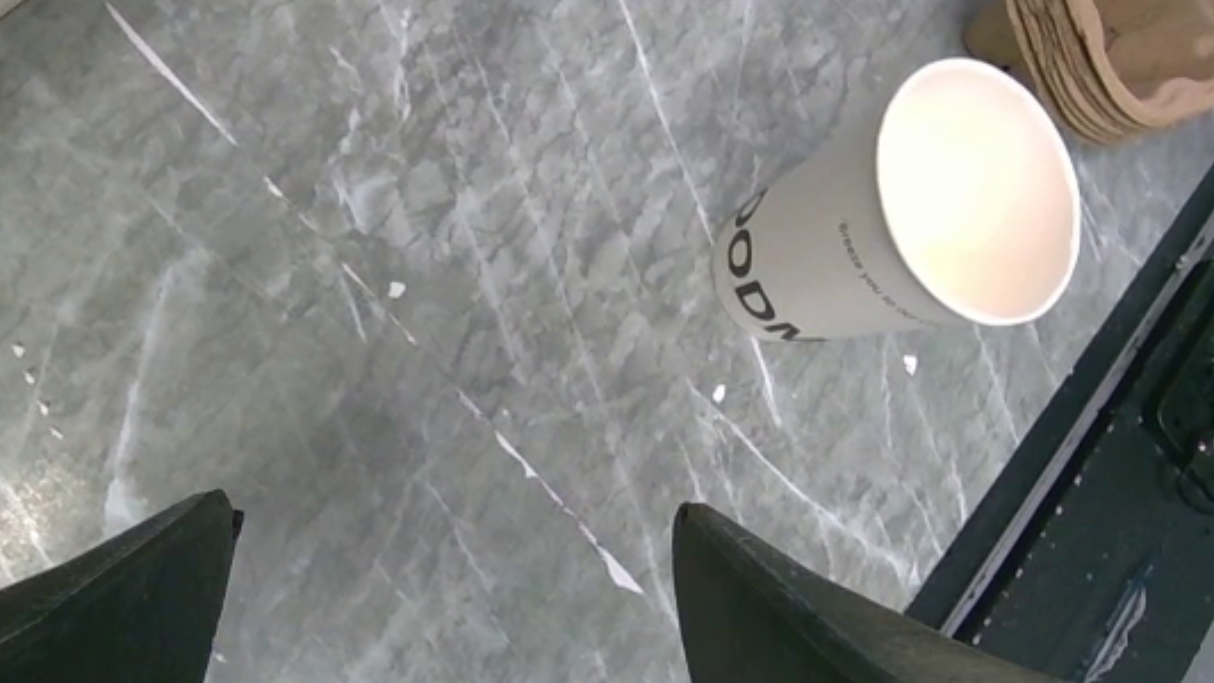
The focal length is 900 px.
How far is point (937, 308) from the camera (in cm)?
28.1
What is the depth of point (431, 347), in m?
0.333
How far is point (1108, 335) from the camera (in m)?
0.462
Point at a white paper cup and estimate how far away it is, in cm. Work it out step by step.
Position in the image: (934, 215)
Endpoints: (886, 103), (904, 328)
Size in pixels = √((904 - 886)² + (328 - 103)²) = 226 px
Real size ≈ 7.5 cm
Distance from the camera = focal length · real size / size in pixels = 900 · 7.5 / 226 = 29.9 cm
